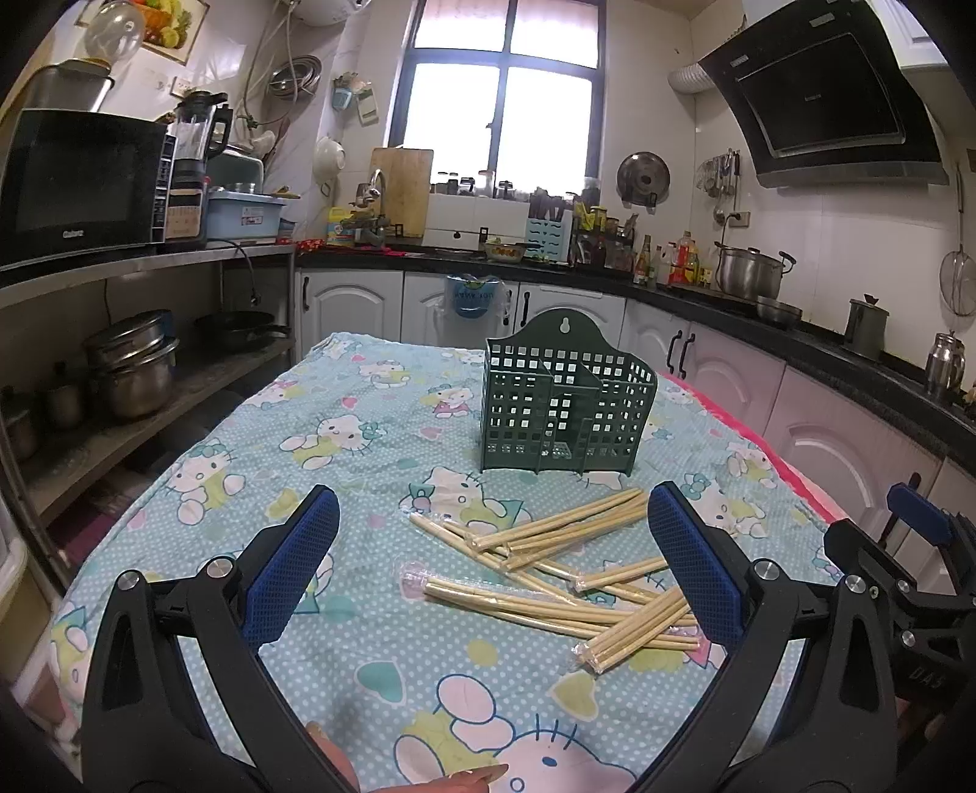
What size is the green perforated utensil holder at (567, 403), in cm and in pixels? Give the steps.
True size ≈ 17.4 cm
Edges: (567, 469), (572, 310)
Apparent size = √((572 - 567)² + (469 - 310)²) = 159 px
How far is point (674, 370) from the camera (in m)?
0.98
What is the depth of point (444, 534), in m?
0.28
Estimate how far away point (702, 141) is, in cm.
145.7
